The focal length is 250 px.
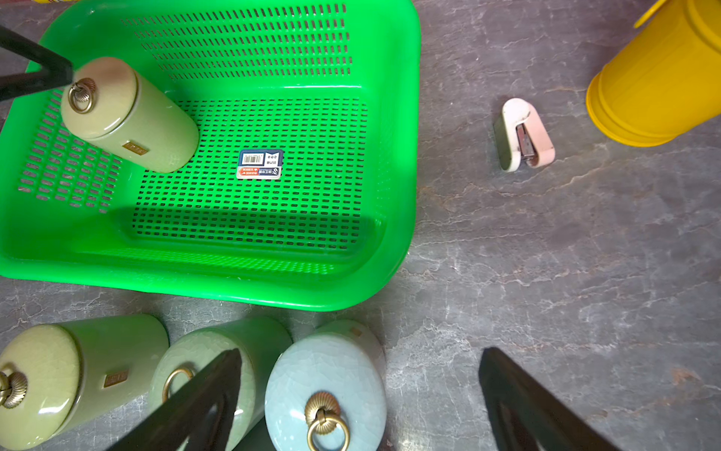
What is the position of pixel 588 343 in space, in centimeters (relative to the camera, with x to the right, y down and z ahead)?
(20.6, 10.0, 22.4)

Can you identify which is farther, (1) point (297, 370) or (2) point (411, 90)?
(2) point (411, 90)

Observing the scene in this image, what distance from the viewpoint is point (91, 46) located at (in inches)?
10.90

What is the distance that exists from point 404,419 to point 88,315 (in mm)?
369

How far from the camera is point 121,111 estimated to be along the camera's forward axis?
0.765 feet

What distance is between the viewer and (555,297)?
235 mm

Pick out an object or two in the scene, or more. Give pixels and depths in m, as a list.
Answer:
- small stapler (523, 134): 0.251 m
- canister (128, 117): 0.237 m

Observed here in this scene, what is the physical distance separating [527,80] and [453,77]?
80 mm

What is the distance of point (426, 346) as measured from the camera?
24.0cm

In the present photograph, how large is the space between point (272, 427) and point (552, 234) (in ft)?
0.93

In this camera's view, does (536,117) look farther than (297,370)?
Yes

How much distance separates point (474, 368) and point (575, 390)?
8.3 centimetres

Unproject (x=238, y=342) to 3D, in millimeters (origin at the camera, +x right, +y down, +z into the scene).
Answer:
(-90, 86, 193)

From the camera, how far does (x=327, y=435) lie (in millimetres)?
152

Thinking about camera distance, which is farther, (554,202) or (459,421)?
(554,202)

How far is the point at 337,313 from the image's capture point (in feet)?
0.84

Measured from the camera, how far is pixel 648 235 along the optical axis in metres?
0.24

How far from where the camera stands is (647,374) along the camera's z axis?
0.21 metres
